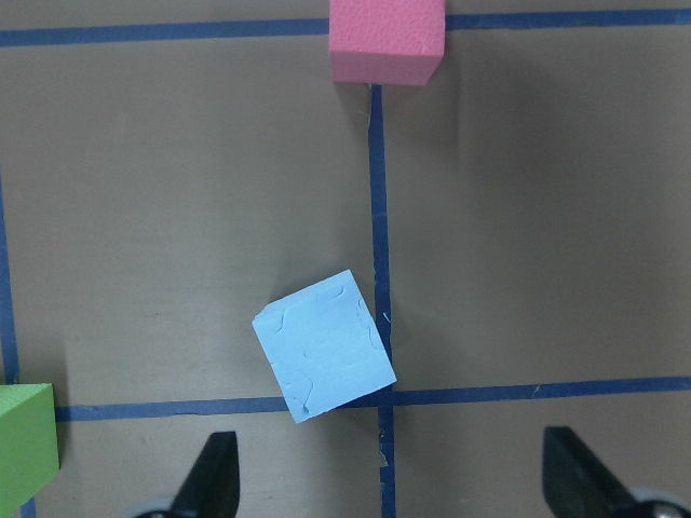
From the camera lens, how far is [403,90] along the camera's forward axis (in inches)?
12.32

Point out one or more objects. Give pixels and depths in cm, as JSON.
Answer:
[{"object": "block", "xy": [325, 345], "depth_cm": 26.6}]

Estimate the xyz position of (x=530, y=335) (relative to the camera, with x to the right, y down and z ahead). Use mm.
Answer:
(120, 49, 329)

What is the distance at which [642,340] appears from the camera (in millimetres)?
331

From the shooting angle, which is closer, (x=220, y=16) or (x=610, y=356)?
(x=220, y=16)

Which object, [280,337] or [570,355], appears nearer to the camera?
[280,337]

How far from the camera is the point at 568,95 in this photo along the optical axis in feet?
1.04

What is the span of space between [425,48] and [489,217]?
4.61 inches

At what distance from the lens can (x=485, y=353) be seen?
32.9 cm

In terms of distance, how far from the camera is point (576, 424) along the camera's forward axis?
0.34 m

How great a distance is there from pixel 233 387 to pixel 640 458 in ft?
0.91

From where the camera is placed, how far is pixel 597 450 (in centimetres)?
33.7

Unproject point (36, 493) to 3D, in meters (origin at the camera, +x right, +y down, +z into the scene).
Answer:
(-0.207, 0.155, 0.331)

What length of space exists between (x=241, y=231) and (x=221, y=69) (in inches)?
3.96

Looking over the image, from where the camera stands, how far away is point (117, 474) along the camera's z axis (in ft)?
1.08

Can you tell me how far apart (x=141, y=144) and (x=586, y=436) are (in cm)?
34.7

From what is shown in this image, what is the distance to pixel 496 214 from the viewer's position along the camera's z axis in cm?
32.1

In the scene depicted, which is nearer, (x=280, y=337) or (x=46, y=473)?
(x=280, y=337)
